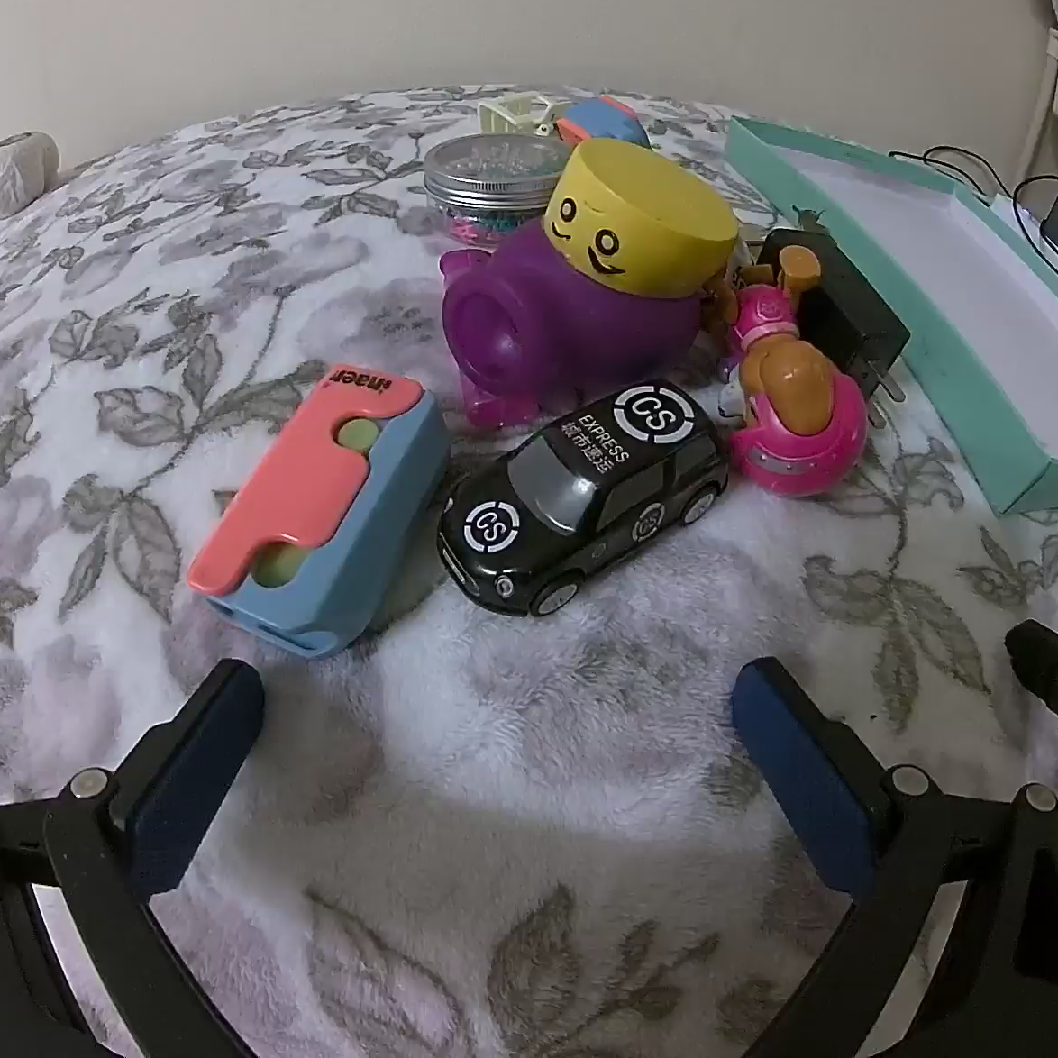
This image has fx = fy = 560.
> How far off is the yellow lid at (641, 225) from whoever took this picture?
(A) 7.4 in
(B) 2.2 in
(C) 4.0 in
C
> how wide would u say the black toy car at (635, 461) is
(A) 0.7 in
(B) 1.3 in
B
> Length of the black toy car at (635, 461)?
(A) 1.2 in
(B) 2.6 in
B
> need distance the black toy car at (635, 461) to the jar at (486, 185)
(A) 5.3 in
(B) 3.1 in
A
> camera to the black toy car at (635, 461) distance pls
(A) 4.2 in
(B) 12.8 in
(C) 6.1 in
(D) 8.8 in
A
